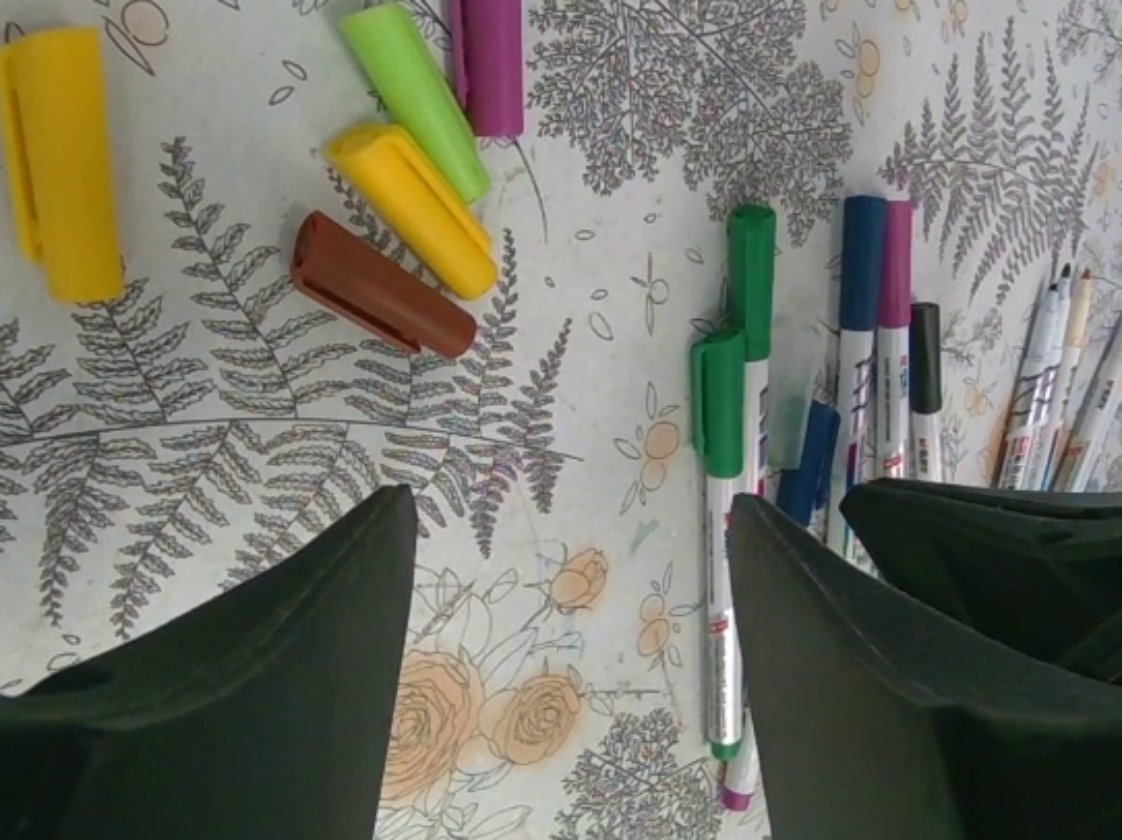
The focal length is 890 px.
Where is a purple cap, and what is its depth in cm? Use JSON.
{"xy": [485, 1], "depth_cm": 17.4}
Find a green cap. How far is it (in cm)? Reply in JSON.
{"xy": [388, 46], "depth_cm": 16.3}
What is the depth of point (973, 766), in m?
0.056
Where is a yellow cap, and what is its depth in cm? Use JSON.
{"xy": [52, 63], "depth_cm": 13.2}
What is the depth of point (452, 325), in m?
0.185
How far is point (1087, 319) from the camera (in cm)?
40.6
